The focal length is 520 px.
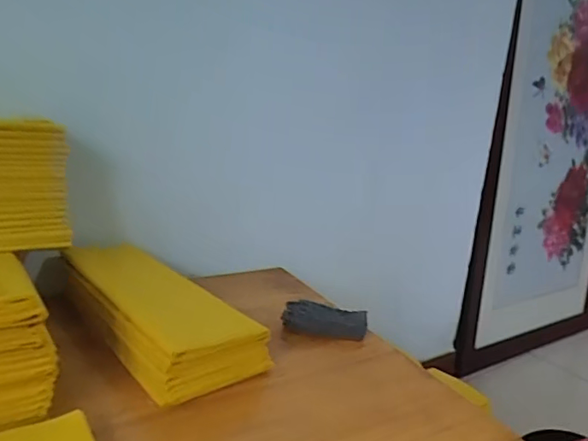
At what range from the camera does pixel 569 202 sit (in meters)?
1.601

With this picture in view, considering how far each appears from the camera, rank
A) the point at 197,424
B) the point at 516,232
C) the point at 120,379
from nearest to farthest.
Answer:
the point at 197,424 → the point at 120,379 → the point at 516,232

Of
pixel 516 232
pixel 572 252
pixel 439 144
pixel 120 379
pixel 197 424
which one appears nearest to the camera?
pixel 197 424

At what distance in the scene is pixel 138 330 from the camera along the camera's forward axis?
1.745 ft

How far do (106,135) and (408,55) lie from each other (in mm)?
451

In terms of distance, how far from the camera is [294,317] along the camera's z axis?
661mm

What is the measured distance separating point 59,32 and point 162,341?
369 millimetres

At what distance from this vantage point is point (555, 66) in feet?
4.780

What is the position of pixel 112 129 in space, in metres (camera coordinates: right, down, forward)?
(-0.253, -0.127, 0.719)

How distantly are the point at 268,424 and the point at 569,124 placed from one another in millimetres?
1385

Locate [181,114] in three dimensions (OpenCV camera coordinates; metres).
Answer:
(-0.146, -0.137, 0.669)

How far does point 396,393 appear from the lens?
548mm

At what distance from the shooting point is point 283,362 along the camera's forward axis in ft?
1.969

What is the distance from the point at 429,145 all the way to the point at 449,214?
0.233 m

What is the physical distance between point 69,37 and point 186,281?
0.314 meters

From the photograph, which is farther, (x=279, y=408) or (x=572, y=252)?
(x=572, y=252)

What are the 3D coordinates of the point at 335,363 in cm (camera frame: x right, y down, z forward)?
(4.8, 16.6, 59.8)

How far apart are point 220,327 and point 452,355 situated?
97.6 centimetres

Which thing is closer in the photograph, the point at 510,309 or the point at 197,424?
the point at 197,424

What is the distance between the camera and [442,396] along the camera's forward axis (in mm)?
555

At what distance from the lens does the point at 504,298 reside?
4.992ft

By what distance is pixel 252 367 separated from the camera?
562mm

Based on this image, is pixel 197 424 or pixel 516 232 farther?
pixel 516 232
